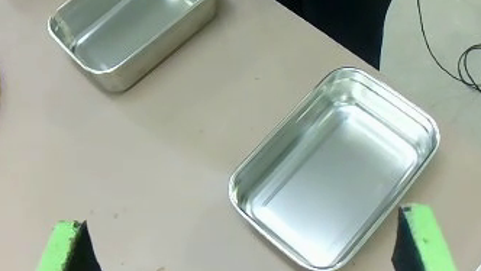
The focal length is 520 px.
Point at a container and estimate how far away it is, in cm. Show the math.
Location: (336, 168)
Endpoints: (270, 243), (396, 91)
Apparent size = √((396 − 270)² + (243 − 91)²) = 197 px
True size ≈ 18.6 cm
Depth = focal length × true size / apparent size = 520 × 18.6 / 197 = 49.1 cm
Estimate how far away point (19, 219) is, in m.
0.52
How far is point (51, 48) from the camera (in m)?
0.63
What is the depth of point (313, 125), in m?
0.52
